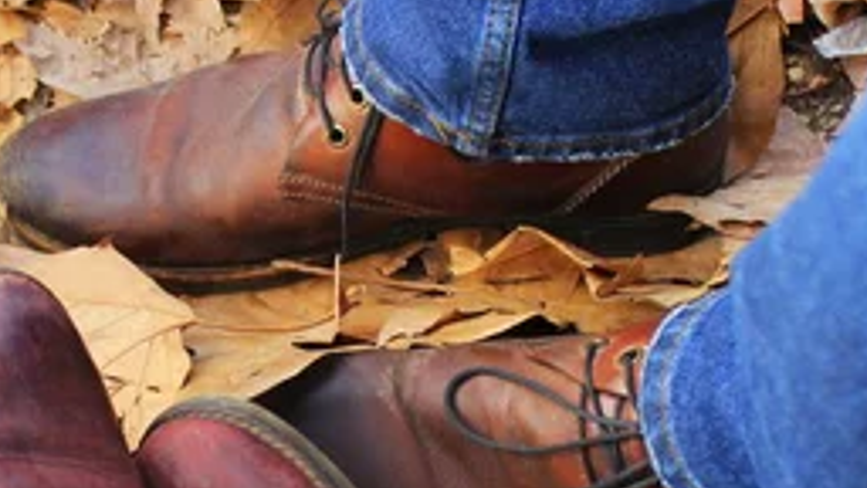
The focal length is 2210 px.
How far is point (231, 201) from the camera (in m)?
0.951
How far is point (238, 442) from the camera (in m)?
0.859
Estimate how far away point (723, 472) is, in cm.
76.1
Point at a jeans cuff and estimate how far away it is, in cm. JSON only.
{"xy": [509, 144], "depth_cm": 85.7}
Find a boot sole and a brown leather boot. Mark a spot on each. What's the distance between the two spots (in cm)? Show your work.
Boot sole: at (303, 266), depth ≈ 96.6 cm
Brown leather boot: at (303, 174), depth ≈ 93.2 cm
Difference across the image ≈ 3.7 cm
Depth difference = 96.6 - 93.2 = 3.4 cm
Straight-line distance = sqrt(difference across the image^2 + depth difference^2) = sqrt(3.7^2 + 3.4^2) = 5.0 cm
